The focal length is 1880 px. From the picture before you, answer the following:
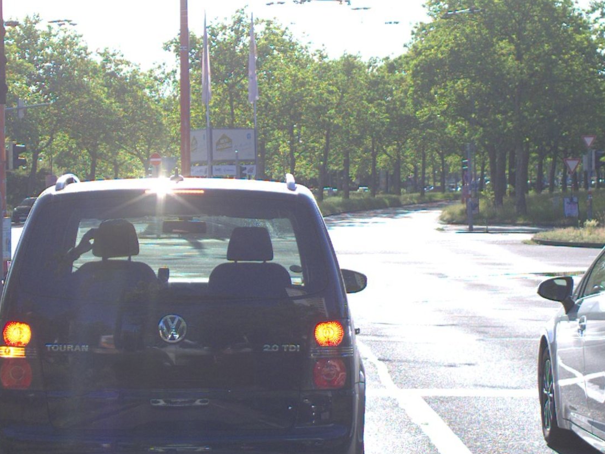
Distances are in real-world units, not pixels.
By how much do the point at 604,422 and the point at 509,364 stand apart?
306 inches

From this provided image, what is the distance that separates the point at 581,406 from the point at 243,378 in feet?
12.3

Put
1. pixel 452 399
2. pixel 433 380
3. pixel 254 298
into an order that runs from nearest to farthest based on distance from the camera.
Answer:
pixel 254 298
pixel 452 399
pixel 433 380

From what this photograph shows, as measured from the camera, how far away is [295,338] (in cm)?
802

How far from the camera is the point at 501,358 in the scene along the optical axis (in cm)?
1871

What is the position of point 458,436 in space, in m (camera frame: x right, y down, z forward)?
(1.02, 1.36, 12.42)

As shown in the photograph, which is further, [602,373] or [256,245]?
[602,373]

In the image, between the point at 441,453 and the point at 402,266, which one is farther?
the point at 402,266

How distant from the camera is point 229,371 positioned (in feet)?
26.4

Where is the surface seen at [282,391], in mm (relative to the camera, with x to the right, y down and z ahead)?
(-82, 693, 8010)

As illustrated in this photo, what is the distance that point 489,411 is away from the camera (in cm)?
1382

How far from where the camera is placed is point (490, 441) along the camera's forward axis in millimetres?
12090

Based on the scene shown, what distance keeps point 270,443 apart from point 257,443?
73mm

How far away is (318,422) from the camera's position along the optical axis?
8.00 m

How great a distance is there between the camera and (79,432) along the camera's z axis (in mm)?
7920

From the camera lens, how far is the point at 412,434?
12445 millimetres

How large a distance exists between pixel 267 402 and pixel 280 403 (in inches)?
2.2

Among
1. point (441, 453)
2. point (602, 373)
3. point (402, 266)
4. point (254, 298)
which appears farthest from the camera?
point (402, 266)

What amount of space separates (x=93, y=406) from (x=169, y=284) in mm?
1806

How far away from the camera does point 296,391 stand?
802 centimetres

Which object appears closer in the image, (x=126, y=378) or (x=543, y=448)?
(x=126, y=378)

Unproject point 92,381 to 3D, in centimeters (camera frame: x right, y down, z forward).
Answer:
(-89, 65, 797)

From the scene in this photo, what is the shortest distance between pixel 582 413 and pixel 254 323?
3767mm
